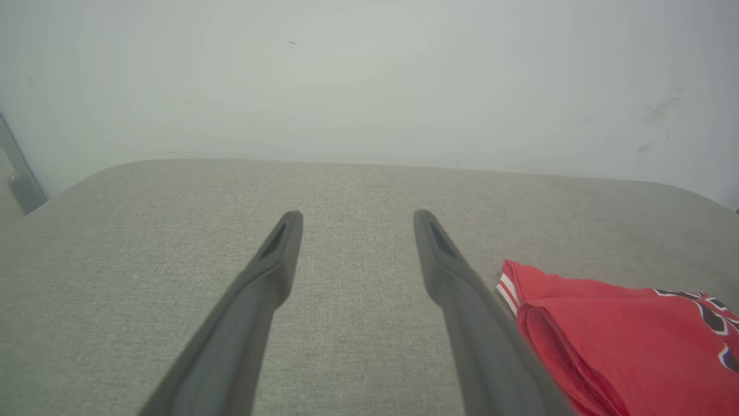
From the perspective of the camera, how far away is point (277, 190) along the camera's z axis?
1.170 feet

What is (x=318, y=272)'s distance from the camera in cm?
24.5

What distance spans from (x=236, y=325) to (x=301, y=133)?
56.6 cm

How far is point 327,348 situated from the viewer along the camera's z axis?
191 millimetres

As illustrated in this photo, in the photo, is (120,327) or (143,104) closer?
(120,327)

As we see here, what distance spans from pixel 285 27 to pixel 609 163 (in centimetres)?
81.0

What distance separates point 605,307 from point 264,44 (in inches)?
23.30

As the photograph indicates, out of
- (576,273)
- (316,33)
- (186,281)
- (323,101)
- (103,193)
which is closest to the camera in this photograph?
(186,281)

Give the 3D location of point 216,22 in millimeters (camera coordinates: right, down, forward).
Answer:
(-264, -305, 481)

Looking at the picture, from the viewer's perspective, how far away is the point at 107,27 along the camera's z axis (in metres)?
0.470

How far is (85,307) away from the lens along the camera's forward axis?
0.661ft

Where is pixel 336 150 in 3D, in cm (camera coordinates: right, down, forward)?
(-6.9, -10.3, 61.9)

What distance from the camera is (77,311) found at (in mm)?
198

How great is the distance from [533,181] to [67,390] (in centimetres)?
55.4

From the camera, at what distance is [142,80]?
1.707ft

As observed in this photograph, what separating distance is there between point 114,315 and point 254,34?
1.570ft

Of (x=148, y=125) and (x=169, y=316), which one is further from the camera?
(x=148, y=125)

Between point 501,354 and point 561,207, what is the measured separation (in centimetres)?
39.7

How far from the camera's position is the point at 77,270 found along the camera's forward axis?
22.9cm

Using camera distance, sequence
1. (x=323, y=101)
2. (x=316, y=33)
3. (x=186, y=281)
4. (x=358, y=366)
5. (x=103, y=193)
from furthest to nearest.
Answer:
(x=323, y=101), (x=316, y=33), (x=103, y=193), (x=186, y=281), (x=358, y=366)

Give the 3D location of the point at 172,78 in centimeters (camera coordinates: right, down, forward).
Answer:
(-37.0, -22.5, 52.4)

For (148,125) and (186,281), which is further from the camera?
(148,125)

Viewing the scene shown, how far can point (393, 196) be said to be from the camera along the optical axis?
36.6 cm
